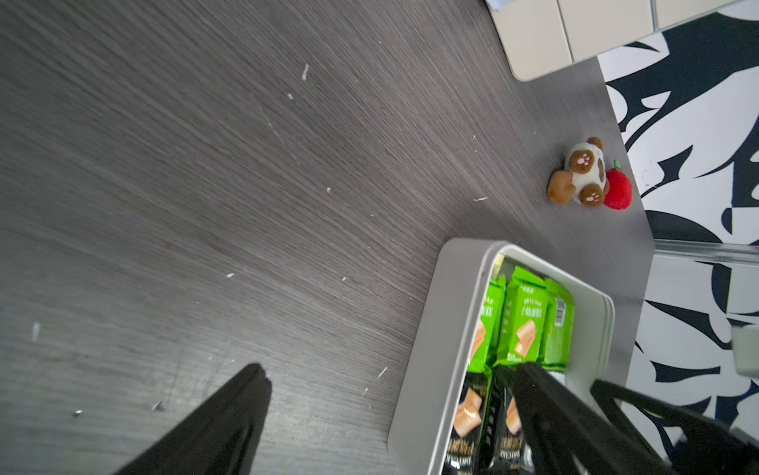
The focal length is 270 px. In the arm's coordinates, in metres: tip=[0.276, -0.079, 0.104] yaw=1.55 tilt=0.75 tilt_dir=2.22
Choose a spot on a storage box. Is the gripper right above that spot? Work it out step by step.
Storage box: pixel (433, 380)
Spot straight below the gripper: (299, 312)
Gap right in the picture ≈ 0.086 m
Gap up in the picture ≈ -0.054 m
Picture right, in the arm's axes = (cos(yaw), sin(yaw)) = (cos(1.55), sin(1.55)) = (0.021, 1.000)
Picture up, in the arm's axes = (-sin(yaw), cos(yaw)) = (-1.000, 0.021)
Move = gap right × picture right + gap up × picture up = 0.086 × (0.021, 1.000) + (-0.054) × (-1.000, 0.021) = (0.056, 0.085) m
New position = tip + move = (0.276, -0.079) + (0.056, 0.085) = (0.332, 0.006) m
Length of the move = √(0.056² + 0.085²) = 0.102 m
Lined up (within 0.02 m)? 0.102 ≥ 0.02, so no
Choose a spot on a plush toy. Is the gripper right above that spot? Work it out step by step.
Plush toy: pixel (583, 182)
Spot straight below the gripper: (299, 312)
Gap right in the picture ≈ 0.356 m
Gap up in the picture ≈ 0.100 m
Picture right, in the arm's axes = (cos(yaw), sin(yaw)) = (cos(1.55), sin(1.55)) = (0.021, 1.000)
Picture up, in the arm's axes = (-sin(yaw), cos(yaw)) = (-1.000, 0.021)
Move = gap right × picture right + gap up × picture up = 0.356 × (0.021, 1.000) + 0.100 × (-1.000, 0.021) = (-0.093, 0.358) m
New position = tip + move = (0.276, -0.079) + (-0.093, 0.358) = (0.183, 0.279) m
Length of the move = √((-0.093)² + 0.358²) = 0.370 m
Lined up (within 0.02 m)? 0.370 ≥ 0.02, so no
